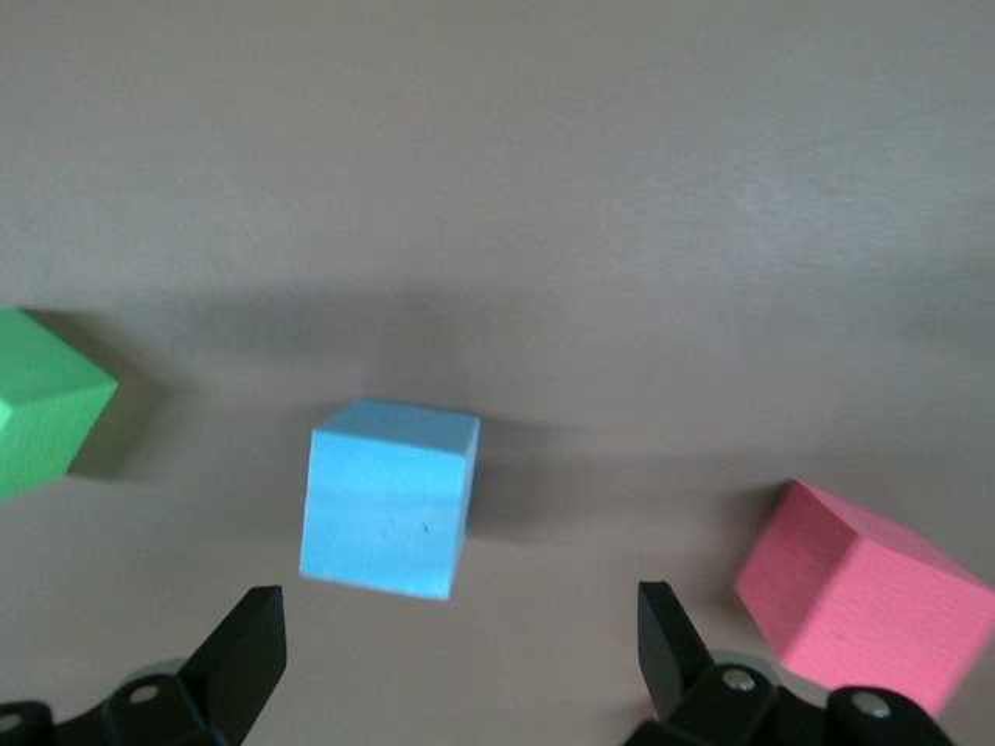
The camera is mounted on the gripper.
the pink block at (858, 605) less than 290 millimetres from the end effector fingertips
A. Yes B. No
A.
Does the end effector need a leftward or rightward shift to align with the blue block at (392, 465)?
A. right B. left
B.
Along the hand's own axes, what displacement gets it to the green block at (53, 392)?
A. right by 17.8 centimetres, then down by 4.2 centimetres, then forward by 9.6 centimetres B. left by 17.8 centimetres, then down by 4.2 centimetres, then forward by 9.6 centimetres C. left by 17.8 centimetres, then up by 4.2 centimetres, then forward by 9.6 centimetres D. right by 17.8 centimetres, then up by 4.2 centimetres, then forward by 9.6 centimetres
C.
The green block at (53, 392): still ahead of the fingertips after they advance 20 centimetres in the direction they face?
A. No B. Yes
A.
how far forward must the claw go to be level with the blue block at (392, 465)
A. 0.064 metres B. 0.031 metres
A.
